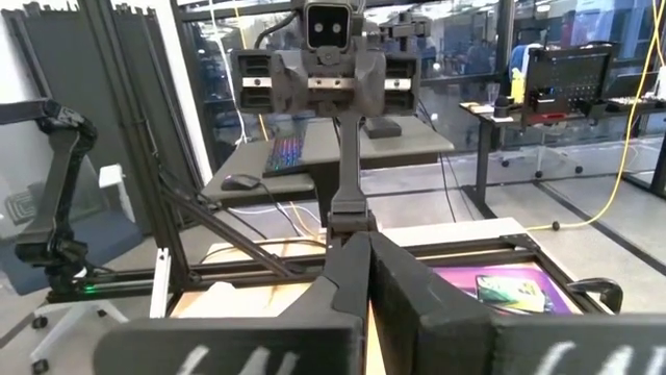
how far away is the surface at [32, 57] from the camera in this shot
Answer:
2.324 meters
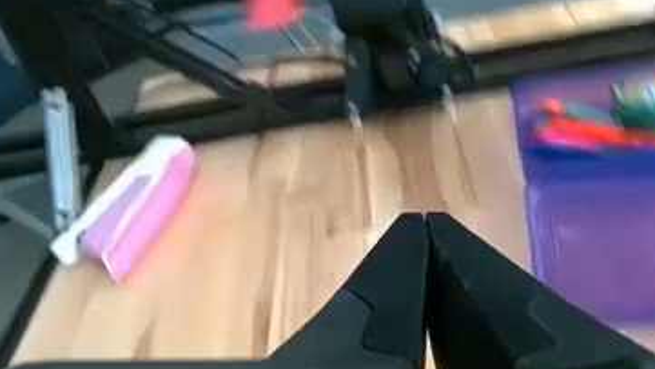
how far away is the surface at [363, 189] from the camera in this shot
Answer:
0.585 meters
